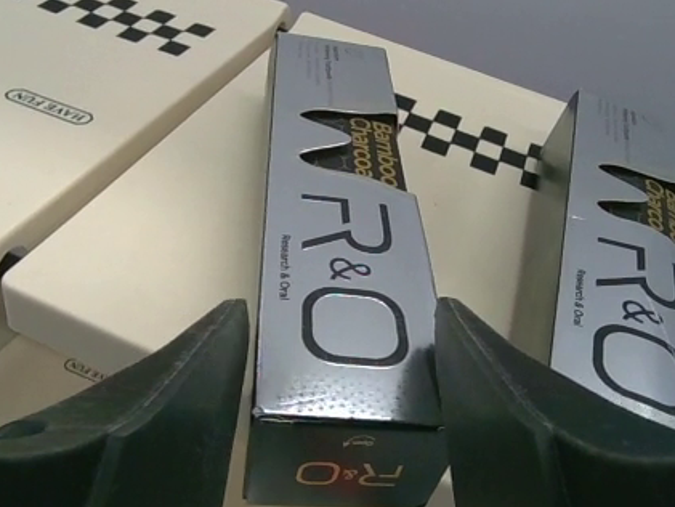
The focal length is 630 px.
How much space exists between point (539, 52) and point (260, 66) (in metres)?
0.199

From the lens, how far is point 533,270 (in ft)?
0.714

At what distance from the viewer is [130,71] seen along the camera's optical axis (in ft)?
0.956

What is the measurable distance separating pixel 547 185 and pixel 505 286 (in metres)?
0.049

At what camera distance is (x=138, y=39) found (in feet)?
1.031

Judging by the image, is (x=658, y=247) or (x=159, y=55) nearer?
(x=658, y=247)

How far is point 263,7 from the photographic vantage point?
0.357 metres

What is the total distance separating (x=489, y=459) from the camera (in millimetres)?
88

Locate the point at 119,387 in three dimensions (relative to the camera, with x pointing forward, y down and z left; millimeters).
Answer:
(92, 19, 32)

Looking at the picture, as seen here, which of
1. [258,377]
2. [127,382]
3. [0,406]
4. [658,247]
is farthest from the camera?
[0,406]

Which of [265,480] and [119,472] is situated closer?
[119,472]

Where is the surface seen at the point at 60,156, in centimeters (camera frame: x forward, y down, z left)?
(24.0, -3.7, 10.6)

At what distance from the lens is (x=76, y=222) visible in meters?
0.216

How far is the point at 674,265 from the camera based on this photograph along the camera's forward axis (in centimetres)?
18.8

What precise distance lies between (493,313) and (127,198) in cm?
13.8

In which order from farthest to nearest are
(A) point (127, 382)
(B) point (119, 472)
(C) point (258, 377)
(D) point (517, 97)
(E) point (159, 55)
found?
1. (D) point (517, 97)
2. (E) point (159, 55)
3. (C) point (258, 377)
4. (A) point (127, 382)
5. (B) point (119, 472)

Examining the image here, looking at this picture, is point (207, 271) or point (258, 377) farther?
point (207, 271)

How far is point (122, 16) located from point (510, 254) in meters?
0.234

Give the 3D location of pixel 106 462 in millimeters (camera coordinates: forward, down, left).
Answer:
(64, 21, 23)

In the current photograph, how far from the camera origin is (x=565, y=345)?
15.7cm

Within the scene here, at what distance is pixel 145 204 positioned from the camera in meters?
0.228

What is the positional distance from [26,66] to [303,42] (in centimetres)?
12.8

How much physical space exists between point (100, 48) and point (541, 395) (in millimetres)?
284
